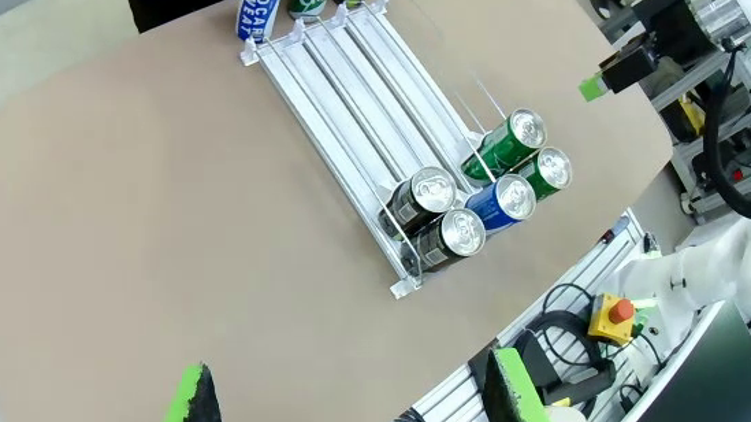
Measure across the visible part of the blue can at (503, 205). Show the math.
Physical span ≈ 4.8 cm
Edge pixels: (491, 183), (514, 222)
Span in the image = √((514 - 491)² + (222 - 183)²) = 45 px
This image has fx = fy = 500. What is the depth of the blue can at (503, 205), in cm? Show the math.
Depth = focal length · physical span / span in the image = 500 · 4.8 / 45 = 53.3 cm
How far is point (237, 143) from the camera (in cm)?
60.3
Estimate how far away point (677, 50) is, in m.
0.376
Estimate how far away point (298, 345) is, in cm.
55.7
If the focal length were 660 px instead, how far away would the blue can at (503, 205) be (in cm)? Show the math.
Depth = focal length · physical span / span in the image = 660 · 4.8 / 45 = 70.4 cm
